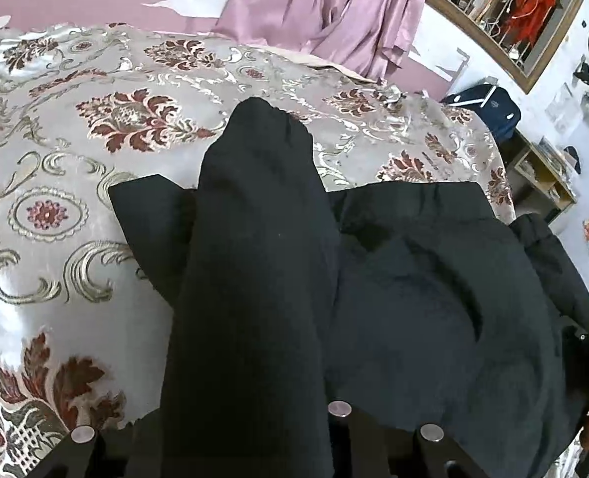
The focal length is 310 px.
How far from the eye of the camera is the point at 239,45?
68.0 cm

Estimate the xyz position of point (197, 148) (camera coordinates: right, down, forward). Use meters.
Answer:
(-0.115, -0.113, 0.354)

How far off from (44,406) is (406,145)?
0.645m

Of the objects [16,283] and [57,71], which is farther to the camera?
[57,71]

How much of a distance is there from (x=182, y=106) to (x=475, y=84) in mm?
1435

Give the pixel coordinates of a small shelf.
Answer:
(545,176)

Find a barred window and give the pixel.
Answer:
(504, 2)

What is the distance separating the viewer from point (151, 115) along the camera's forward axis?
1.173 ft

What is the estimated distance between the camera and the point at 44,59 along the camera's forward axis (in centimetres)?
45.7

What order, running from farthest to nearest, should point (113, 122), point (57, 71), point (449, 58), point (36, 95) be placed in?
point (449, 58) > point (57, 71) > point (36, 95) > point (113, 122)

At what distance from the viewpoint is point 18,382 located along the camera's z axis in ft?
0.395

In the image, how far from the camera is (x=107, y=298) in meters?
0.186

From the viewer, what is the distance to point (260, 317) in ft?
0.312

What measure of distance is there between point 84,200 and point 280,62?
2.255 feet

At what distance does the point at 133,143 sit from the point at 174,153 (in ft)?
0.167

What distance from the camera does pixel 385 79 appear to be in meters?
1.111

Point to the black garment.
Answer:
(410, 286)

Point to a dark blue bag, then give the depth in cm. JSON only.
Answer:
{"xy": [484, 108], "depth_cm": 109.7}

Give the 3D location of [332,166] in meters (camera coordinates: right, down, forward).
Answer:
(0.059, -0.110, 0.456)

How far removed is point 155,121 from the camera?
13.94 inches

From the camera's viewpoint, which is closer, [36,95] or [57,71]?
[36,95]
